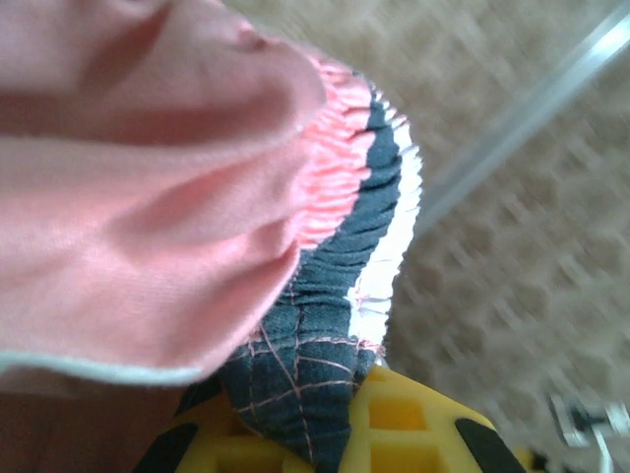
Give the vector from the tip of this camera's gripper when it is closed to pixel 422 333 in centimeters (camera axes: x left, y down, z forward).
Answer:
(-21.9, 17.0, 71.6)

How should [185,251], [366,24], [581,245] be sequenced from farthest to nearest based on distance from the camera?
[581,245]
[366,24]
[185,251]

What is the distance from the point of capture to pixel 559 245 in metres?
0.643

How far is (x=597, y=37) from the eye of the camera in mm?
579

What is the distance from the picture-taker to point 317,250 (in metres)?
0.063

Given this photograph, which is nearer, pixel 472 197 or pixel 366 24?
pixel 366 24

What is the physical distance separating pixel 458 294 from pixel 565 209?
24.3cm

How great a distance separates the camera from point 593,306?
61.1 cm

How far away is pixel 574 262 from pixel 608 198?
11.3 cm

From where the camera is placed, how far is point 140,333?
54 mm

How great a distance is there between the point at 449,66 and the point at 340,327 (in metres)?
0.506

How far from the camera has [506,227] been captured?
701 mm

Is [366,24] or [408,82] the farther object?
[408,82]

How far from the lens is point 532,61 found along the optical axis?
575 millimetres

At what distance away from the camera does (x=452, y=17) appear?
1.363 ft

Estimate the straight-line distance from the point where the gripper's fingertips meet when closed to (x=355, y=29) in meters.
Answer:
0.358

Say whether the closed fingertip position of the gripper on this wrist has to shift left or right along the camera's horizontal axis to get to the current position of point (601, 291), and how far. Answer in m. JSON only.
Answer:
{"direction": "right", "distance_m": 0.450}

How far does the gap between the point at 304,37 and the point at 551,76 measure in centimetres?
48.7

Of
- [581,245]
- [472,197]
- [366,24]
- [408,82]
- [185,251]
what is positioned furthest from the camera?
[472,197]

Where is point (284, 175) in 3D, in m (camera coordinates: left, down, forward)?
(0.005, -0.009, 0.057)

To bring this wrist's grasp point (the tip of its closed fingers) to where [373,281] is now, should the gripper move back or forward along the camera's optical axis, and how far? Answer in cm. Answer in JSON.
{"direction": "back", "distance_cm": 2.4}

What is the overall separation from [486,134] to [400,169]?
2.356 ft

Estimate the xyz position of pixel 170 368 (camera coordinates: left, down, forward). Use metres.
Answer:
(0.021, 0.018, 0.053)

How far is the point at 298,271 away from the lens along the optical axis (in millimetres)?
63

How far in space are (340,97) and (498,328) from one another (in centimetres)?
75.2

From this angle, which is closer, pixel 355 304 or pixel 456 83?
pixel 355 304

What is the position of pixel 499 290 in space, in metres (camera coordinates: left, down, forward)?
(-0.336, 0.098, 0.708)
